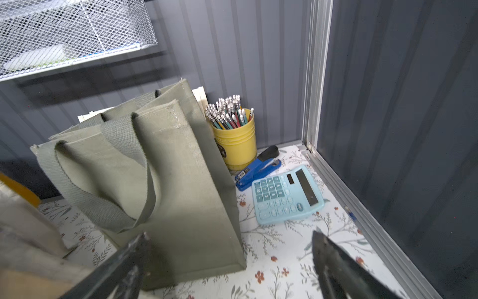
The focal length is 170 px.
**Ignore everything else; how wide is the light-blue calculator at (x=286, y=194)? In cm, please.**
I'd put it at 15.0cm.

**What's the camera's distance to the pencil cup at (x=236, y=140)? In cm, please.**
Looks like 42.1cm.

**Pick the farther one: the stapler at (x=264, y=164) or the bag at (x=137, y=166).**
The stapler is farther.

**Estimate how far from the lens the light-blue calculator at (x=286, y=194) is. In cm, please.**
I'd estimate 39.9cm.

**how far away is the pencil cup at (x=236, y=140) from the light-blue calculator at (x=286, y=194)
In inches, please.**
It comes to 6.7in.

